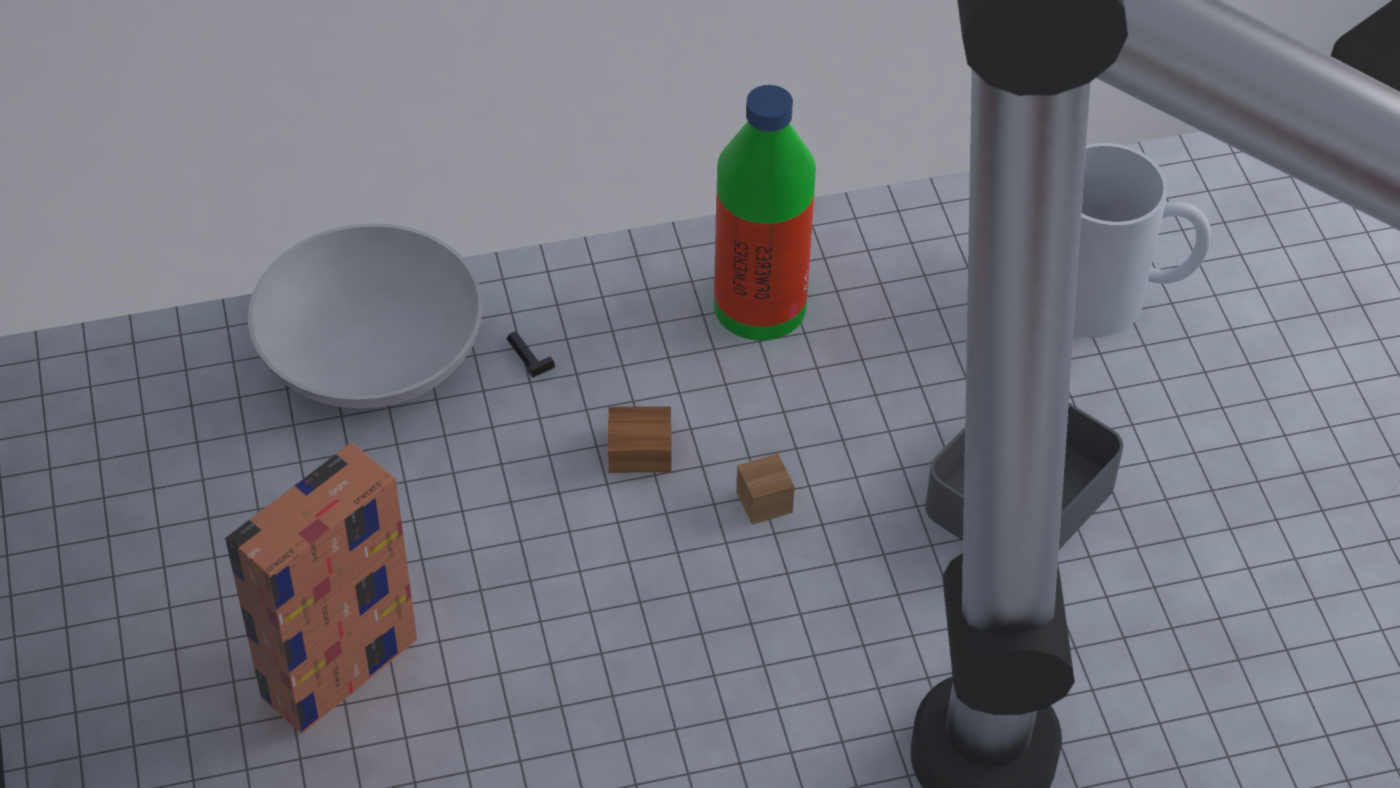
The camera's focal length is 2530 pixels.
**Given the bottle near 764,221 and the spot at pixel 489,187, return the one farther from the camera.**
the spot at pixel 489,187

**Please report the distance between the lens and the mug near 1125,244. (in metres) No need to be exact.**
1.7m

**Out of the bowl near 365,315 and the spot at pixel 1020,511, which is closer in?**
the spot at pixel 1020,511

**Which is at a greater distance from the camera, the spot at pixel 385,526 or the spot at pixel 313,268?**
the spot at pixel 313,268

